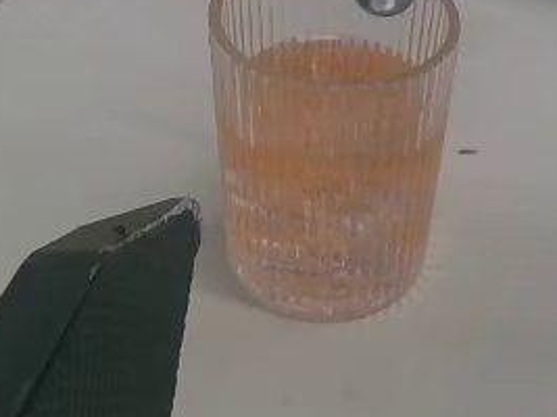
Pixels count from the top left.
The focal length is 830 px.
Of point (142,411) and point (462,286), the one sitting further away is point (462,286).
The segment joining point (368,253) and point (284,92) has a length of 6 centimeters.
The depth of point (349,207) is 22 centimeters.
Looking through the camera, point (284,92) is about 21 centimeters away.
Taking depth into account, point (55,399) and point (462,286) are 22 centimeters apart.
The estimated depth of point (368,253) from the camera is 24 centimeters.
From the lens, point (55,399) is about 7 centimeters away.
